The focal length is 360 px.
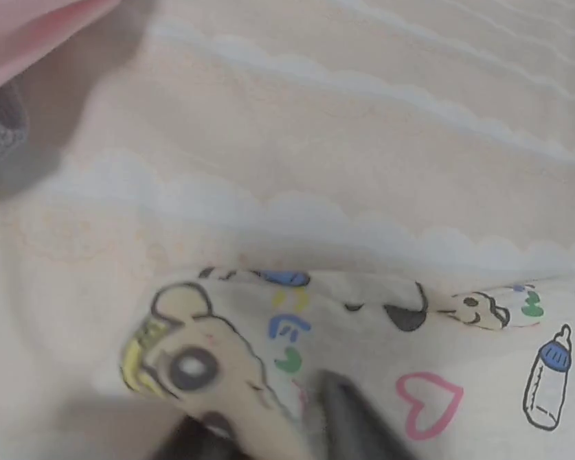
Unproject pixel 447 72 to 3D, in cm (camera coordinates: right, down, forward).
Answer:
(9.3, -8.9, 18.2)

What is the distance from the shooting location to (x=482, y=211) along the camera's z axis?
0.139 meters

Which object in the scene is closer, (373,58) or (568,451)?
(568,451)

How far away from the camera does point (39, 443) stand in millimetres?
63

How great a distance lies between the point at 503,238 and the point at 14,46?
6.88 inches

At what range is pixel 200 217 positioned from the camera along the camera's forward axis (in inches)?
3.92

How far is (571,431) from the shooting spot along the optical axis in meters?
0.105

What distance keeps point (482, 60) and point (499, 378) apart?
0.203m

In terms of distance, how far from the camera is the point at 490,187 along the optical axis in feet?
0.485

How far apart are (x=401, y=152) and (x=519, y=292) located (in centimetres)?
7.3

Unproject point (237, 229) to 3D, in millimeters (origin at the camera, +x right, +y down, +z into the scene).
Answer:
(-14, 0, 101)

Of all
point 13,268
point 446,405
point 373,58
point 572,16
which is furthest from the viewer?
point 572,16

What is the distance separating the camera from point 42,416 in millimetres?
66

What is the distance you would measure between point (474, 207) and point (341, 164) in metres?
0.062

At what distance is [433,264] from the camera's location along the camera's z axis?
0.118 meters

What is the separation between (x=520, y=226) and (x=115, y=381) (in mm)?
162

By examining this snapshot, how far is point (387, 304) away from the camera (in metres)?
0.102

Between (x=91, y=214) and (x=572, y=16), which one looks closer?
(x=91, y=214)

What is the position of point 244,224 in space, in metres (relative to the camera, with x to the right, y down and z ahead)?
(-0.013, -0.001, 0.103)

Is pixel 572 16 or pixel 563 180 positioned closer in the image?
pixel 563 180

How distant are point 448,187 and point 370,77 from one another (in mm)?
63

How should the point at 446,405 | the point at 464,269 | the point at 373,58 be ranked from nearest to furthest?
1. the point at 446,405
2. the point at 464,269
3. the point at 373,58

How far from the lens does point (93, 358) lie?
0.076 metres
